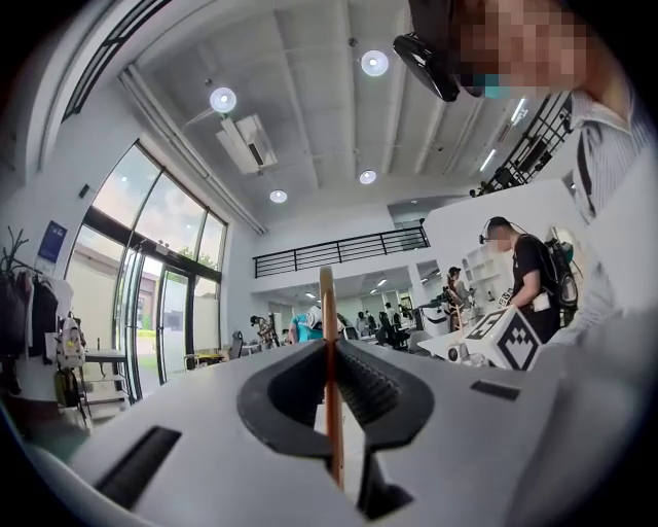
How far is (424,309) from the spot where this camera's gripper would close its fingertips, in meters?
4.351

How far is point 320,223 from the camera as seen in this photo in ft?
18.668

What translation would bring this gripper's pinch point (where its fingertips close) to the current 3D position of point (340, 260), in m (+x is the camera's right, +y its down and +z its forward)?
(0.437, -0.141, 4.975)

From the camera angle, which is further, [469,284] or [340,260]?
[340,260]

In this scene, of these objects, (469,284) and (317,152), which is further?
(317,152)

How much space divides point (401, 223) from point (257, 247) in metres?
6.514

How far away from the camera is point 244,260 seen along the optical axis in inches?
191.99

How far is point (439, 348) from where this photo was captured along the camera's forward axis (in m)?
1.114

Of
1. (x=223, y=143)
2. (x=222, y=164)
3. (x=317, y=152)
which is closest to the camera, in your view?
(x=223, y=143)

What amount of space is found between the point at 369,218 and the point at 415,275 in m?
2.593

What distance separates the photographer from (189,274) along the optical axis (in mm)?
2933

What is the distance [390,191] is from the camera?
5.768 metres

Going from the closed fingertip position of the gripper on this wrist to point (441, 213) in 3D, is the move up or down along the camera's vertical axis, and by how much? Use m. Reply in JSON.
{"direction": "up", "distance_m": 1.473}

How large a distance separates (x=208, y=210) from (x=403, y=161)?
23.963ft

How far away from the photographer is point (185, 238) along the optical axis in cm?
296.8

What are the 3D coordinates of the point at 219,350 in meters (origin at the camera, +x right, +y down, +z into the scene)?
(-2.807, 2.267, 3.249)

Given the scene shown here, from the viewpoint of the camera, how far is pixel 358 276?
4927 mm

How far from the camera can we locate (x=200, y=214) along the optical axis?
3.551 m

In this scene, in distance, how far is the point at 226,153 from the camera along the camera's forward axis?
11.723ft

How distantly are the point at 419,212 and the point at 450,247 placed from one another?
156.26 inches

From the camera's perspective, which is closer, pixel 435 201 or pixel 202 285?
pixel 202 285

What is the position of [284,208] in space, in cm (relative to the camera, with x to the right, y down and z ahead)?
(-178.1, -228.6, 609.5)

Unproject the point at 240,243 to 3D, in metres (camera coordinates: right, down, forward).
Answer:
(-2.946, -0.681, 4.817)

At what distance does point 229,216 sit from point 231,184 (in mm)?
1075

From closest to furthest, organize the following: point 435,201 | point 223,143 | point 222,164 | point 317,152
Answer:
1. point 223,143
2. point 222,164
3. point 317,152
4. point 435,201

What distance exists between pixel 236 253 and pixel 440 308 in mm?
6027

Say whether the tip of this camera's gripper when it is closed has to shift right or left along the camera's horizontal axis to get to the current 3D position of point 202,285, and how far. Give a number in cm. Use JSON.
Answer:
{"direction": "left", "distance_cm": 317.6}
